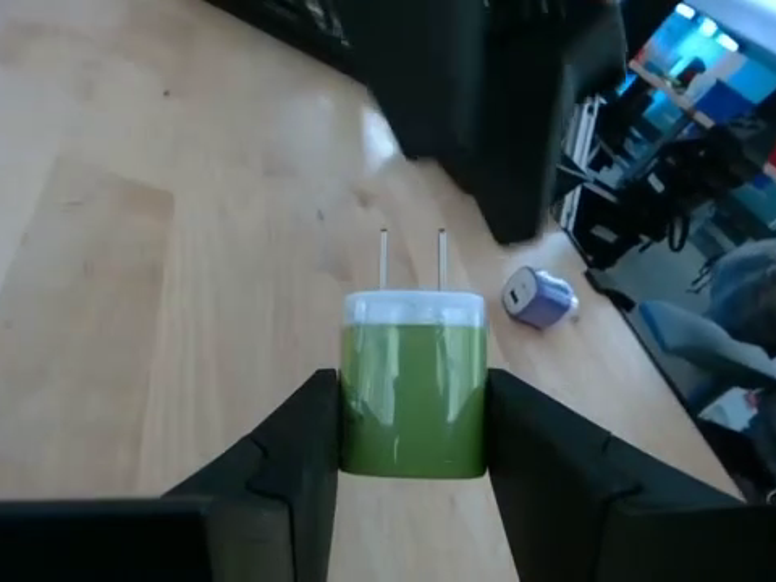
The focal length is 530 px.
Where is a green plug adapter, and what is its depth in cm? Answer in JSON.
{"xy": [414, 364], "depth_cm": 9.4}
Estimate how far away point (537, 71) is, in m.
0.146
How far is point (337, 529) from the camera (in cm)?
16.6
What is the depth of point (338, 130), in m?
0.387
